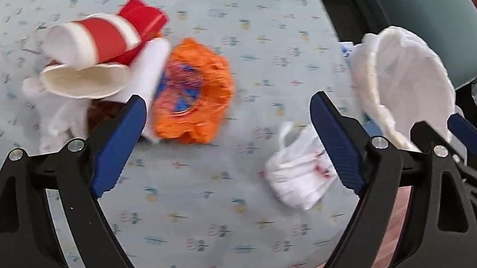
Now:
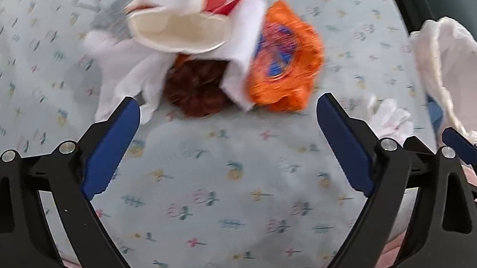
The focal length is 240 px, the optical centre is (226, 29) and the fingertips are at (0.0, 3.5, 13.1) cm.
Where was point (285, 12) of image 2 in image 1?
[193, 48]
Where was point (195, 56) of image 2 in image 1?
[103, 99]
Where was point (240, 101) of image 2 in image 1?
[148, 135]
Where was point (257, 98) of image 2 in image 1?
[160, 134]
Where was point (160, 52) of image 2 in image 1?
[72, 99]
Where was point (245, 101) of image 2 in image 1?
[152, 136]
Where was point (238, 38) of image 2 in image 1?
[137, 82]
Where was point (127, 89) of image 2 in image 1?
[57, 127]
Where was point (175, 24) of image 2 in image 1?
[87, 72]
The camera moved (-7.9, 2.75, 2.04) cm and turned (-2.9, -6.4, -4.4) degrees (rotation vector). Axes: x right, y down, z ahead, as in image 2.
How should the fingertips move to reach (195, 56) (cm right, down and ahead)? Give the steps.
Same point in image 1: (103, 99)
Lens distortion: too large to triangulate
Depth ≈ 22.1 cm
Right of the camera = (x - centre x) * depth / focal length = (195 - 226) * 22.1 / 240 = -2.9 cm
Down from the camera = (y - centre y) * depth / focal length = (56 - 29) * 22.1 / 240 = 2.5 cm
From the fingertips = (right, down, depth) - fingertips = (-2.9, 2.5, 22.1) - (0.0, 3.5, 13.1) = (-2.9, -1.0, 9.0) cm
If I closed now, would that point be between the fingertips? no
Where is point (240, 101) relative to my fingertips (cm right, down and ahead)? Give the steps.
Same point in image 1: (148, 135)
Lens distortion: too large to triangulate
Depth ≈ 22.2 cm
Right of the camera ≈ 1.4 cm
Down from the camera ≈ 6.9 cm
From the fingertips = (right, down, depth) - fingertips = (1.4, 6.9, 22.2) - (0.0, 3.5, 13.1) = (1.4, 3.4, 9.1) cm
If I closed now, would that point be between the fingertips? no
